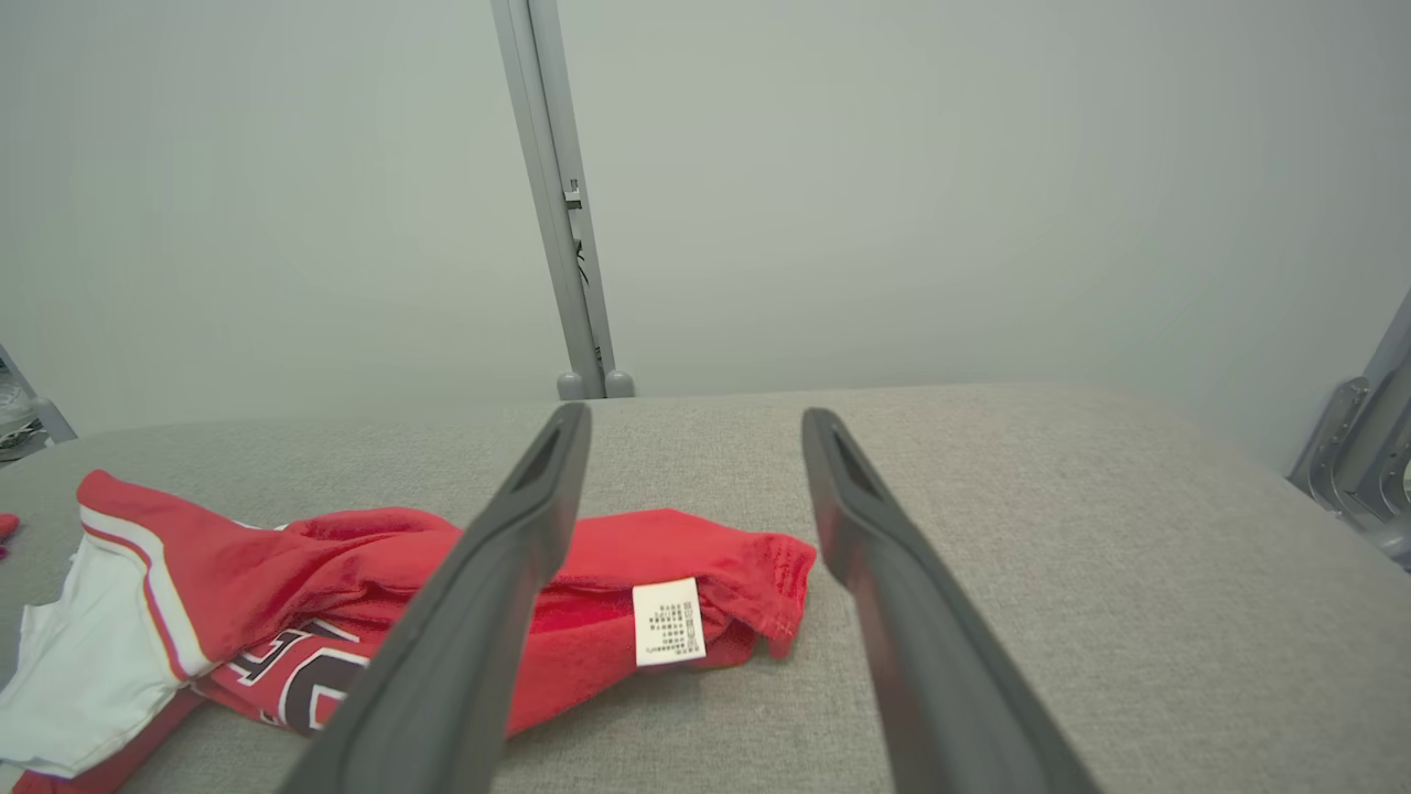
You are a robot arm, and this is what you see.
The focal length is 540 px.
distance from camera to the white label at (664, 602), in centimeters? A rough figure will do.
Approximately 21 centimeters.
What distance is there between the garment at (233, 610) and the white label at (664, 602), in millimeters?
Estimated: 190 millimeters.
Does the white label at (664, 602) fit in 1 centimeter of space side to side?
No.
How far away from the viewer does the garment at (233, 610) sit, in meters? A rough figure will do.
Somewhere near 0.22 meters.
